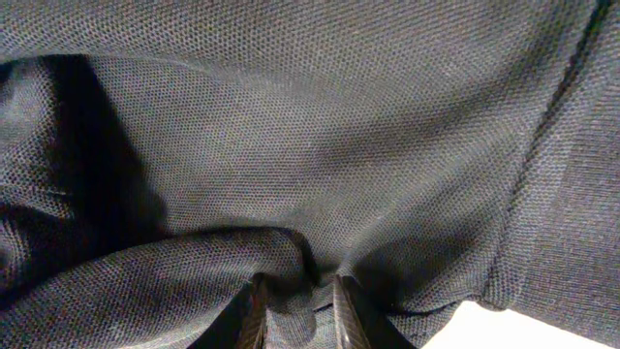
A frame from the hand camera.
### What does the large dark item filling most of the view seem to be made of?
Woven or knitted fabric

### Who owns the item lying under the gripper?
The photo can't tell

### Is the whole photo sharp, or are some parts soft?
Some parts are soft or blurry

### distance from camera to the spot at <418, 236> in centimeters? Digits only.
9.7

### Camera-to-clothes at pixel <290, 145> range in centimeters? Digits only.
9.4

